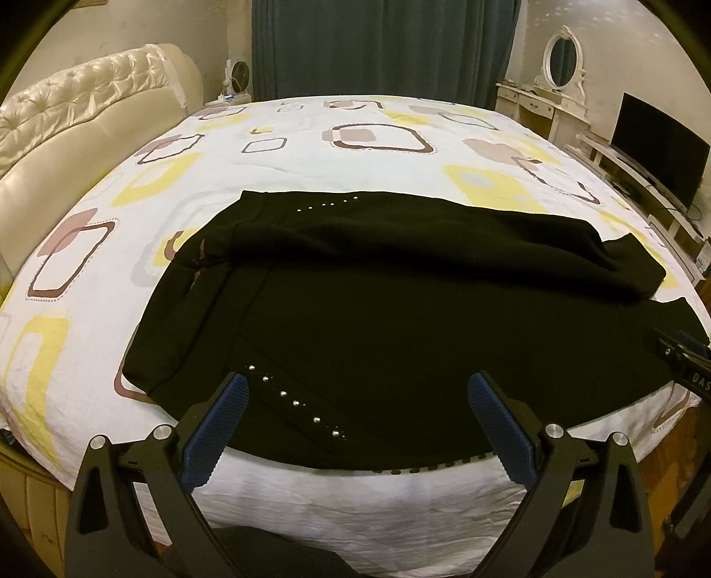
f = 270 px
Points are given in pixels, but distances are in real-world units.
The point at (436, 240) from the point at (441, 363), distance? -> I'd say 13.1 cm.
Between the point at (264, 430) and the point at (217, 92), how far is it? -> 275.1 cm
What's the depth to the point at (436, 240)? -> 27.3 cm.
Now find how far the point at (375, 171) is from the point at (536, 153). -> I'd say 68.3 cm.
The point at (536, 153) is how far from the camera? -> It's 69.6 cm away.
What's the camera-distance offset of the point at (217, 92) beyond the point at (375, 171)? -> Looks like 125.9 cm.
